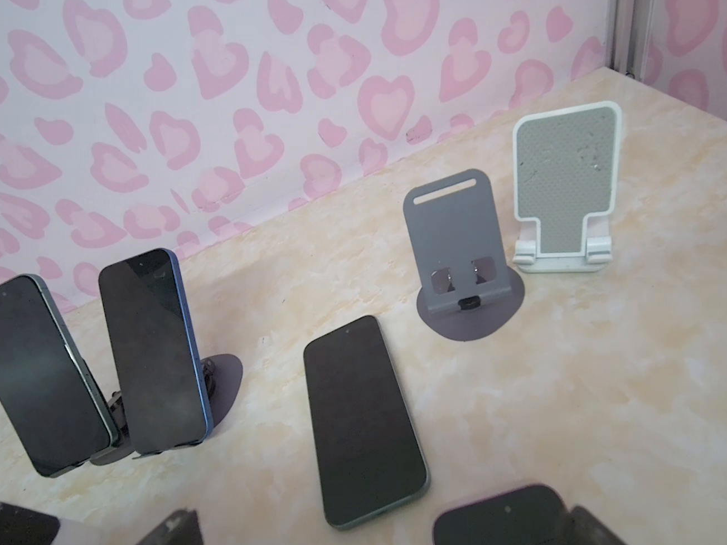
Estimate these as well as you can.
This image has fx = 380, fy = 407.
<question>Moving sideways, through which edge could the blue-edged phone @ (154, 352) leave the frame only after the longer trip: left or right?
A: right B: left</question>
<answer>A</answer>
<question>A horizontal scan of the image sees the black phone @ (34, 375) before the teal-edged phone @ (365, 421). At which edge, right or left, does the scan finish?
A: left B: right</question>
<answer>B</answer>
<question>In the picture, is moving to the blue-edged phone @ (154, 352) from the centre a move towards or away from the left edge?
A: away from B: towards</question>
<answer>B</answer>
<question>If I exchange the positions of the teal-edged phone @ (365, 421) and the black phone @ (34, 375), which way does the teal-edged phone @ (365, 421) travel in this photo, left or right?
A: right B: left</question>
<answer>B</answer>
